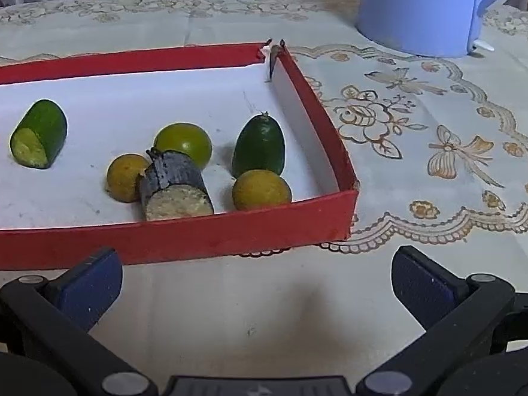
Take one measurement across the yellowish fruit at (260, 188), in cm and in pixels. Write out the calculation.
True size ≈ 2.8 cm
Edge pixels: (232, 192), (287, 185)
Size in pixels = √((287 - 232)² + (192 - 185)²) = 55 px
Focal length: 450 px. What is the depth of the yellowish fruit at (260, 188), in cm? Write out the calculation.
Depth = focal length × true size / size in pixels = 450 × 2.8 / 55 = 22.9 cm
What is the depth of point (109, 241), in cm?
19.0
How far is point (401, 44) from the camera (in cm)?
47.1
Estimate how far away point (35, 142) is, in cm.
25.0
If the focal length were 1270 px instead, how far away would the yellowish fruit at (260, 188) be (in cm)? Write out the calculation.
Depth = focal length × true size / size in pixels = 1270 × 2.8 / 55 = 64.7 cm
